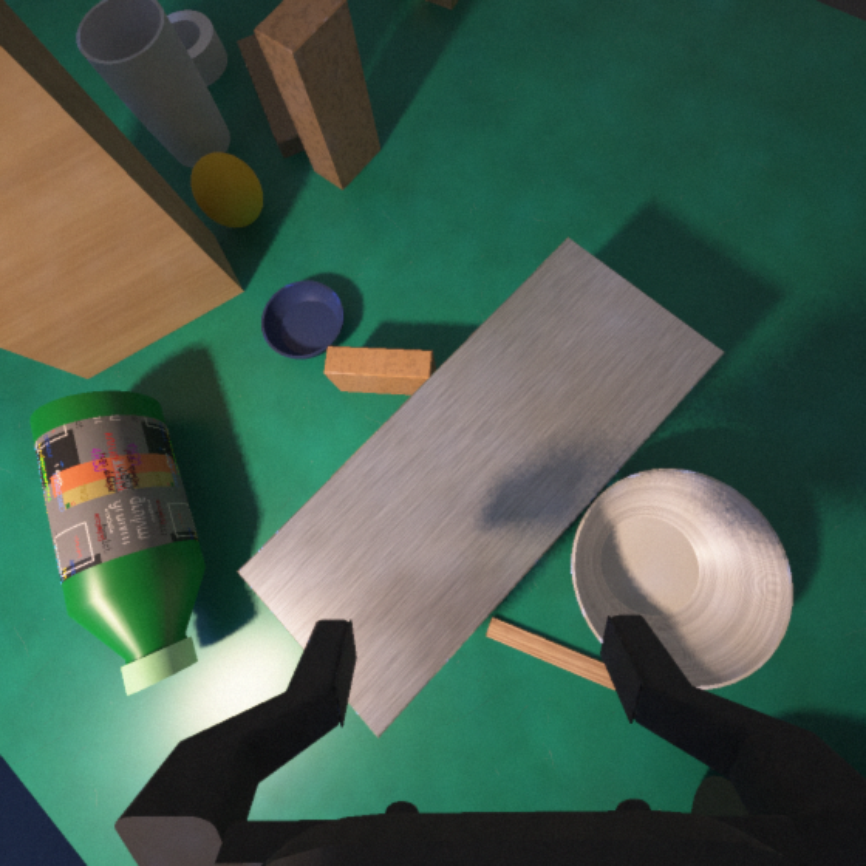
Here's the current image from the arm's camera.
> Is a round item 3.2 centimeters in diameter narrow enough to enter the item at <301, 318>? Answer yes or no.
Yes.
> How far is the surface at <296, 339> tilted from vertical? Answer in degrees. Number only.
89
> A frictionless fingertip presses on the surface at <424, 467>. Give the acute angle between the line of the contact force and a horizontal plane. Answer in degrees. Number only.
90
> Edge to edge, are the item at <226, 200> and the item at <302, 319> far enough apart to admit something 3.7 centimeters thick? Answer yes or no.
Yes.
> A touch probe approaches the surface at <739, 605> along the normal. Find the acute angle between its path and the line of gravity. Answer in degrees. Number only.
51
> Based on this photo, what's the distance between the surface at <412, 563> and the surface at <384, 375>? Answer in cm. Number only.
10.2
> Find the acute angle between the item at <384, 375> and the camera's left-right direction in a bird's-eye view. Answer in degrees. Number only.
4
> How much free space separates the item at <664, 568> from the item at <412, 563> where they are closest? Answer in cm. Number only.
0.8
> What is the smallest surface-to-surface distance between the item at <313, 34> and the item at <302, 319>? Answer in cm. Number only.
8.1
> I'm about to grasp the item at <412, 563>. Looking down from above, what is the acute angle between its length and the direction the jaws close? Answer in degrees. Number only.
45
